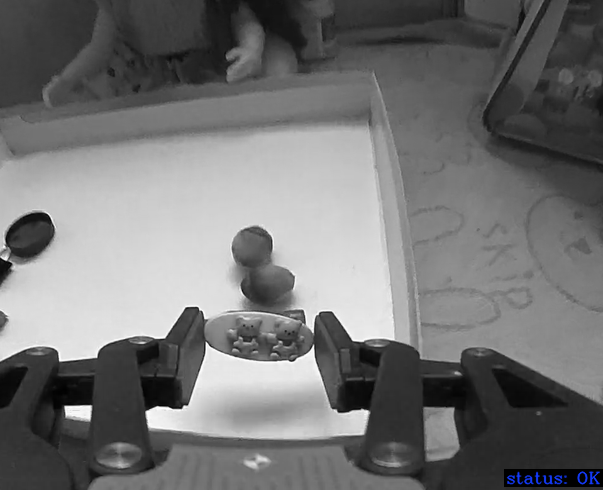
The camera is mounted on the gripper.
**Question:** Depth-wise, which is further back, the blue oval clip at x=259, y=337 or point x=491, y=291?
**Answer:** point x=491, y=291

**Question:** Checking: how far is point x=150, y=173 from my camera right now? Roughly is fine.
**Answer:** 289 millimeters

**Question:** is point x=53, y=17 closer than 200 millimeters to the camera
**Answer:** no

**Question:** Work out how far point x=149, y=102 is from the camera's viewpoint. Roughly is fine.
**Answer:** 302 millimeters

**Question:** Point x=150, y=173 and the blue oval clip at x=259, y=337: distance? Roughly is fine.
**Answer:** 187 millimeters

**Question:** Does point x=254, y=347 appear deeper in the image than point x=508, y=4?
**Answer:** no

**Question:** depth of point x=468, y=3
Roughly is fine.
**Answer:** 261 millimeters

